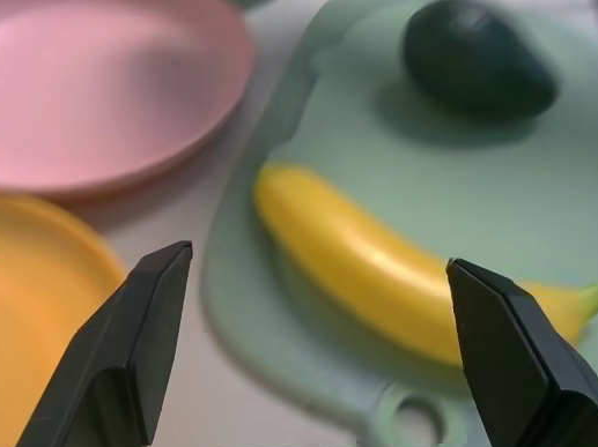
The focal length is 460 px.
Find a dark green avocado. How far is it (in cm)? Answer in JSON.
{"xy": [465, 56], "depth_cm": 24.2}
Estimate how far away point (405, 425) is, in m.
0.17
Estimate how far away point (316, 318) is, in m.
0.20
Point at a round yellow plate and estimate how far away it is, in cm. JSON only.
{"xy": [10, 274], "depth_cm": 19.7}
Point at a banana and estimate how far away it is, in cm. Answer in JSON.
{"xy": [391, 283], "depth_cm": 17.1}
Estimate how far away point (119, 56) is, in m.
0.29
